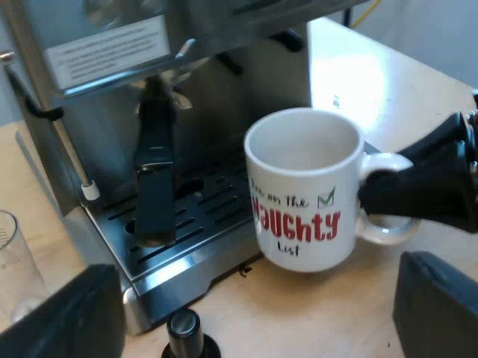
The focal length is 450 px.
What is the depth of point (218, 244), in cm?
40.6
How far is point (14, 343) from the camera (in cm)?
7.9
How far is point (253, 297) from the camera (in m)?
0.427
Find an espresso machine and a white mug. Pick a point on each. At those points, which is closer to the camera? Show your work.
Espresso machine: at (142, 93), depth ≈ 32.2 cm
White mug: at (309, 164), depth ≈ 35.7 cm
Compare the depths: 32.2 < 35.7
Closer to the camera: espresso machine
